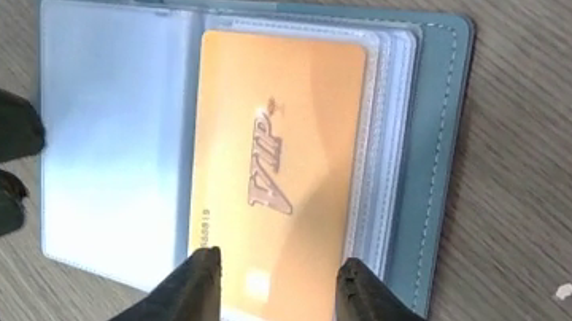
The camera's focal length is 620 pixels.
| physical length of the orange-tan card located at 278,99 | 3 inches |
